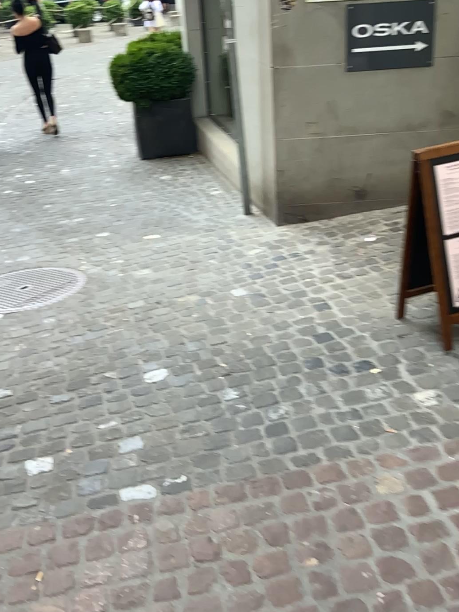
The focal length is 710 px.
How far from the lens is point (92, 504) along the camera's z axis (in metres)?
2.36

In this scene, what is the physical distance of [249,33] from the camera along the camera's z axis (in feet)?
15.2

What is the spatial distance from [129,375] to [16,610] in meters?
1.27

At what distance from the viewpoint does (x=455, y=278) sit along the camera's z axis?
117 inches

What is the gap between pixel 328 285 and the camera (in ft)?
12.4

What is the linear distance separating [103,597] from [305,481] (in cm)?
73

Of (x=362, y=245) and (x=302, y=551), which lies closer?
(x=302, y=551)

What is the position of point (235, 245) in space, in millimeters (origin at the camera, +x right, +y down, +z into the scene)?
(42, -393, 4590)

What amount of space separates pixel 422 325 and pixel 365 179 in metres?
1.86

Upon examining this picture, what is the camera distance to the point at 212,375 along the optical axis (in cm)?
306

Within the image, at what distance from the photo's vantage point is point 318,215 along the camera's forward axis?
490 cm

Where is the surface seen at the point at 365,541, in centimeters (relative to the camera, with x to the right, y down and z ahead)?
(39, 68, 206)

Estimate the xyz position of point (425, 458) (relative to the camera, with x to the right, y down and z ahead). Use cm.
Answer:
(66, 51, 238)

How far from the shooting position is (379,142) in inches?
185

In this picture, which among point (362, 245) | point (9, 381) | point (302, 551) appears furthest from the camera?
point (362, 245)

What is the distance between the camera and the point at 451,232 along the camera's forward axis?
2.91m

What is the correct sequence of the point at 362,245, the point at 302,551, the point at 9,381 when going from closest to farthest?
1. the point at 302,551
2. the point at 9,381
3. the point at 362,245

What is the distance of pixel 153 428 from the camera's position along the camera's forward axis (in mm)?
2742

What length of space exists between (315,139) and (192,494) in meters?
2.98

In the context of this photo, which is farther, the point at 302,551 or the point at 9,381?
the point at 9,381

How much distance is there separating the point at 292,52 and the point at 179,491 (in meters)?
3.08

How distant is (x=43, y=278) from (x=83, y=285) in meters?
0.35

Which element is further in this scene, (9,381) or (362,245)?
(362,245)
